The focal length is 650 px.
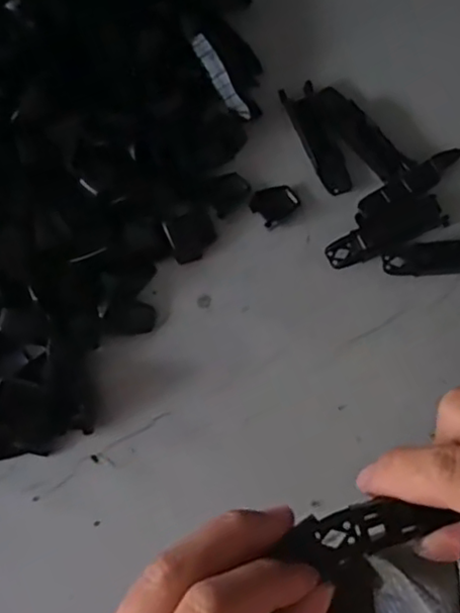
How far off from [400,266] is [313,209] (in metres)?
0.05

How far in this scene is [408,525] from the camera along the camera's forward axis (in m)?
0.21

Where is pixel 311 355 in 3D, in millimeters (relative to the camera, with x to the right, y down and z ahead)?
(40, 24, 312)

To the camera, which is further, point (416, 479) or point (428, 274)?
point (428, 274)

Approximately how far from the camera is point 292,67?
1.151 feet

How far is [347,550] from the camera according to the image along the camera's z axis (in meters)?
0.22

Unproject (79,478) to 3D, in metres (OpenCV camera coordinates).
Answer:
(-0.068, 0.078, 0.307)

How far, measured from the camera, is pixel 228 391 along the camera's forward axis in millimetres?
315

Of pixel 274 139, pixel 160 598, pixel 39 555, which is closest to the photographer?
pixel 160 598

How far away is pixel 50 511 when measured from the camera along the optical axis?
30.4 cm

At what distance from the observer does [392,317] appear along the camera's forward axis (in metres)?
0.31

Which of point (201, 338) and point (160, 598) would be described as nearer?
point (160, 598)

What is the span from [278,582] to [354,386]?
0.13m

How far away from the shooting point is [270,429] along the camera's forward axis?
309 millimetres

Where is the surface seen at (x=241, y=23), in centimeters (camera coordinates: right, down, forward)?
(0.6, -15.8, 35.3)

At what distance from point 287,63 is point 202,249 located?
118 mm

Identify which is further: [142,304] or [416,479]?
[142,304]

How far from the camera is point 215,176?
332 mm

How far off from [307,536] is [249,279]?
5.46 inches

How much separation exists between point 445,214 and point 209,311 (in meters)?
0.13

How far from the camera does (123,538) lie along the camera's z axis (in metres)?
0.30

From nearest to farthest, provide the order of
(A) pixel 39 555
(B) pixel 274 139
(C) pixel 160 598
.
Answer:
1. (C) pixel 160 598
2. (A) pixel 39 555
3. (B) pixel 274 139
